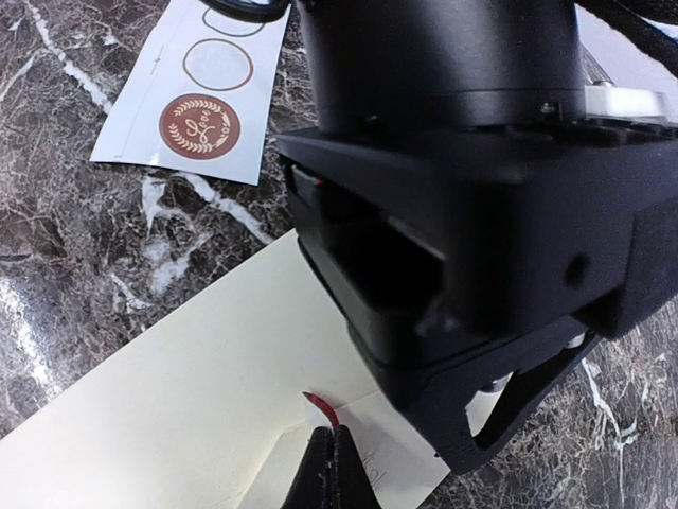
Distance of point <74, 136> from the lens?

4.5 inches

Ranking point <313, 309> and point <473, 200> by distance from the camera, which comes out farther?

Point <313, 309>

Estimate how far from the lens point <569, 264> is.

0.9 inches

What's the depth to point <86, 269>?

4.1 inches

Out of point <235, 259> and point <385, 106>, which one is the farther away?

Point <235, 259>

If you measured straight from point <235, 259> to point <86, 269> with a ruler, what would you get?

2.1 inches

Any idea how far point <313, 309> is from point <569, 264>?

4.1 inches

I need the actual distance from point <74, 136> to point <473, 200>, not the on-screen one.

6.0 inches

